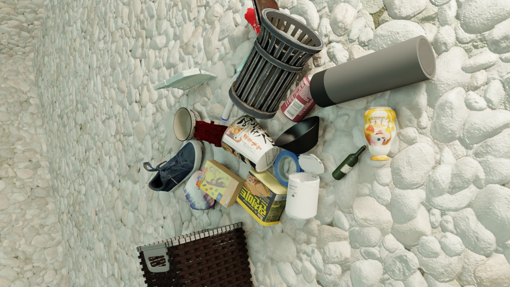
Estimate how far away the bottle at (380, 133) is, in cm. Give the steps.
Edges: (380, 106), (380, 160)
Physical span across the line of sight ~ 11.0 cm
Span in pixels = 160 - 106 = 54 px
Focal length ~ 370 px
Distance = focal length * physical span / span in pixels = 370 * 11.0 / 54 = 75.4 cm
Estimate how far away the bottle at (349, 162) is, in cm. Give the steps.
Edges: (365, 145), (334, 178)
Physical span across the line of sight ~ 10.2 cm
Span in pixels = sqrt((365 - 334)**2 + (178 - 145)**2) = 45 px
Distance = focal length * physical span / span in pixels = 370 * 10.2 / 45 = 83.9 cm
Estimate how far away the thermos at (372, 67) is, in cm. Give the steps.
Edges: (309, 90), (434, 54)
Physical span across the line of sight ~ 26.6 cm
Span in pixels = sqrt((434 - 309)**2 + (90 - 54)**2) = 130 px
Distance = focal length * physical span / span in pixels = 370 * 26.6 / 130 = 75.7 cm
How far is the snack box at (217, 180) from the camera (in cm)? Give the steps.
Edges: (202, 169), (238, 194)
Physical span across the line of sight ~ 13.2 cm
Span in pixels = sqrt((238 - 202)**2 + (194 - 169)**2) = 44 px
Distance = focal length * physical span / span in pixels = 370 * 13.2 / 44 = 111.0 cm
